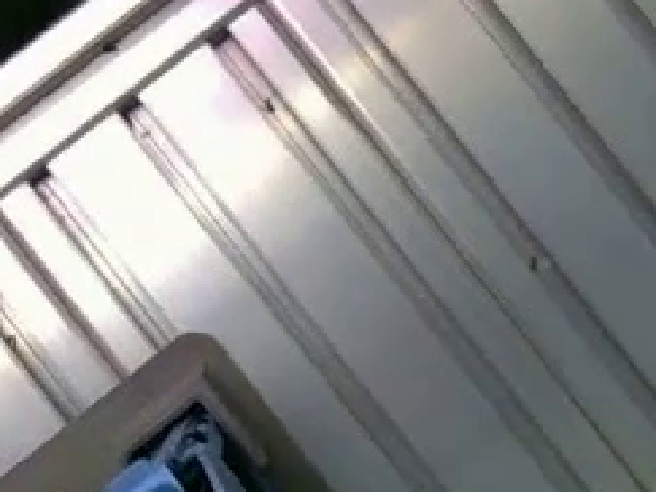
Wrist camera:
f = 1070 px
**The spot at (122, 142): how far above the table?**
It's 0.0 cm up.

